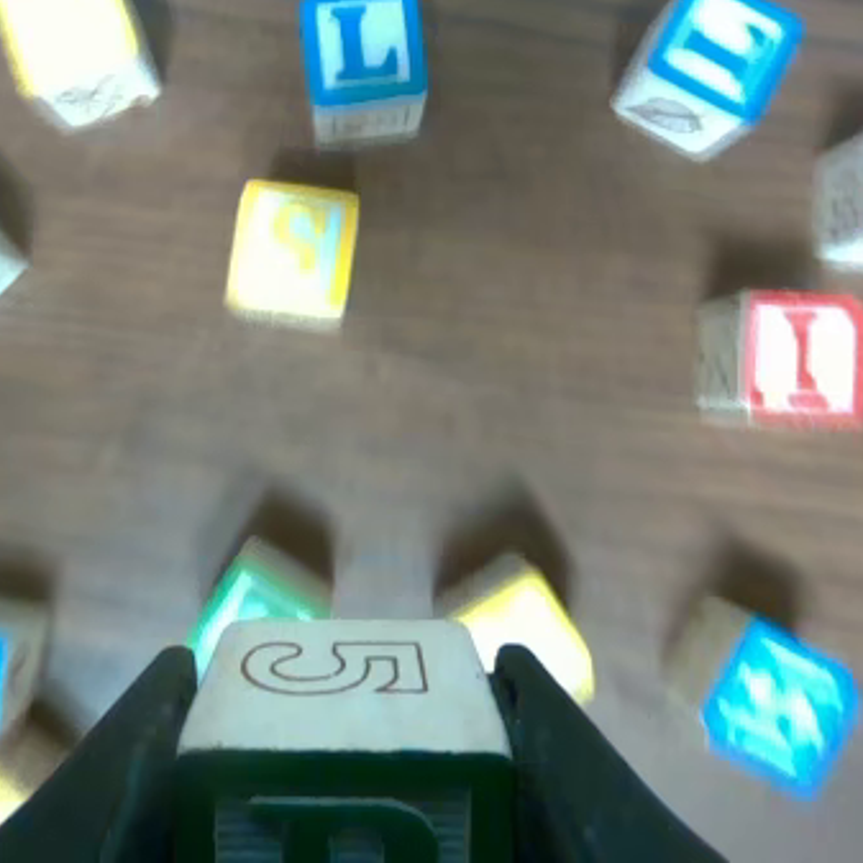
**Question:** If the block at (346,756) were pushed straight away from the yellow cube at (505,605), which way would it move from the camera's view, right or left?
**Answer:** Left

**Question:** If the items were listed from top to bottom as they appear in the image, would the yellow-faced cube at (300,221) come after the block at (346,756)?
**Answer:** No

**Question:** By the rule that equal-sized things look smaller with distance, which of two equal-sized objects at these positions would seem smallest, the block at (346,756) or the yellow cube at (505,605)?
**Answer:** The yellow cube

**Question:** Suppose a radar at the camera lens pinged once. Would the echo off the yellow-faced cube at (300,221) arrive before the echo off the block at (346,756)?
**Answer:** No

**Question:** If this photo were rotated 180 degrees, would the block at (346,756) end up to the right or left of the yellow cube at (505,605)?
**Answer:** Right

